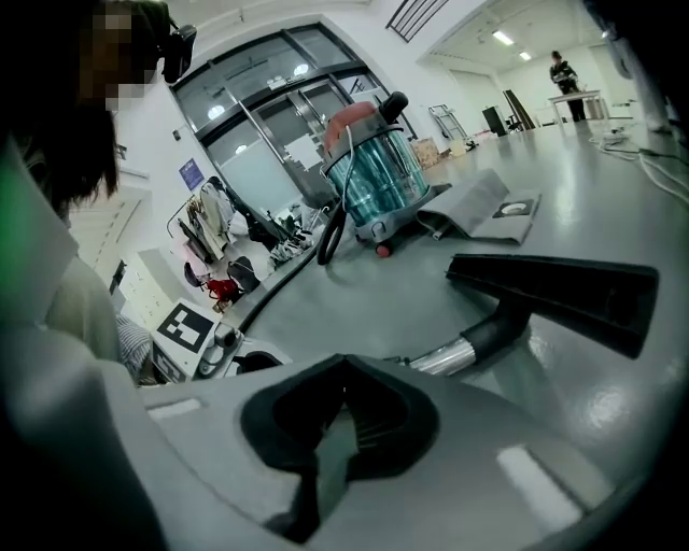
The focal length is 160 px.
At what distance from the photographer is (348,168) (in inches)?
15.78

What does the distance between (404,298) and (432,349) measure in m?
0.123

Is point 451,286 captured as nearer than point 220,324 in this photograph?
No

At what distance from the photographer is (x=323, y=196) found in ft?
8.362

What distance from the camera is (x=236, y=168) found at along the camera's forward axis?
2051mm

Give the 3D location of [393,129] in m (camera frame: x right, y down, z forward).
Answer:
(0.131, -0.416, 0.360)

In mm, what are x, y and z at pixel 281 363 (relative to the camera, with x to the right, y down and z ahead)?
(-91, 121, 201)

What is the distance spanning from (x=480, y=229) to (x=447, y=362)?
315 millimetres

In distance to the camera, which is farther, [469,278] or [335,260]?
[335,260]

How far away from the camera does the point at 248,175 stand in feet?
7.039

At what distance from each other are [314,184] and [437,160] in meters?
2.275

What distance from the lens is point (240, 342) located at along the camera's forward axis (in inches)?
7.45

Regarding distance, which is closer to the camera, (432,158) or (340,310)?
(340,310)

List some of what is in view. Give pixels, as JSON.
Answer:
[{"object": "nozzle", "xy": [559, 290]}]

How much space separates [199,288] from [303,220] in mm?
2011

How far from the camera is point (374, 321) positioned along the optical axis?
29.6cm

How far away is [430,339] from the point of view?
0.659ft

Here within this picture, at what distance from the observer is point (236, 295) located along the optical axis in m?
1.938
